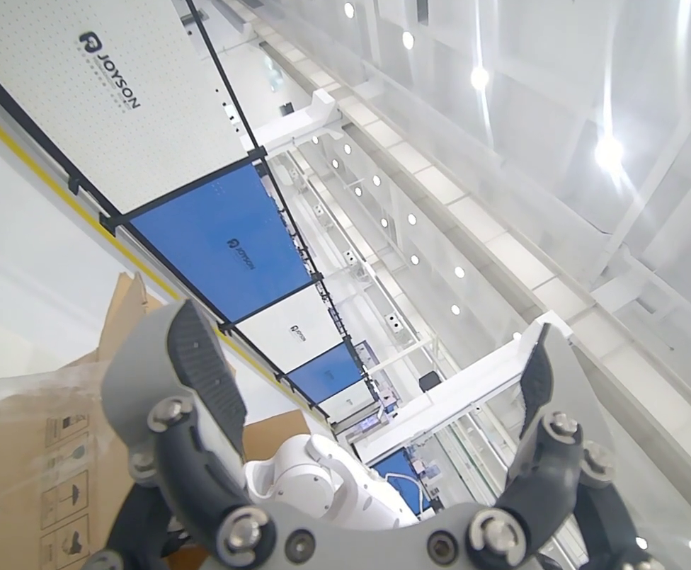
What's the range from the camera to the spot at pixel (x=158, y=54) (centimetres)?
192.6 centimetres

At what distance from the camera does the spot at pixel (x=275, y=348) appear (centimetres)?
404.1 centimetres

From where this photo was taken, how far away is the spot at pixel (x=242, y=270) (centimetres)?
309.6 centimetres

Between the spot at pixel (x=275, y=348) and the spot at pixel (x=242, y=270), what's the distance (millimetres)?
1301 millimetres

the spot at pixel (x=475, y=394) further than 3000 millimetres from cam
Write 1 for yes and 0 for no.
1

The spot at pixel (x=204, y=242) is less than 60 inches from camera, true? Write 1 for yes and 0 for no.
0

